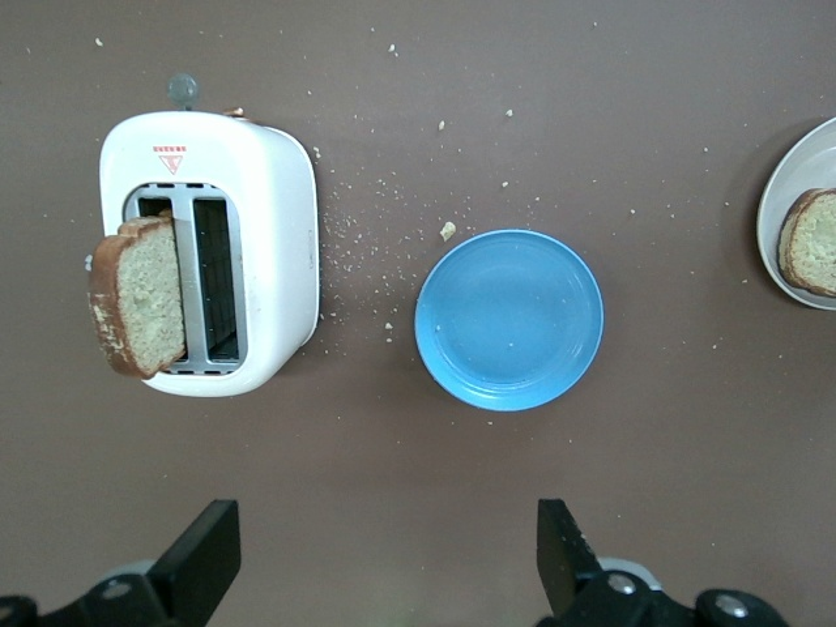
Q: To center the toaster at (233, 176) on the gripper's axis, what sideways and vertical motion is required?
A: Left 0.13 meters / up 0.15 meters.
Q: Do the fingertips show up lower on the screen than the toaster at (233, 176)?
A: Yes.
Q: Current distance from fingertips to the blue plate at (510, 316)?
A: About 0.40 meters.
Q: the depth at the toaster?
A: About 0.37 meters.
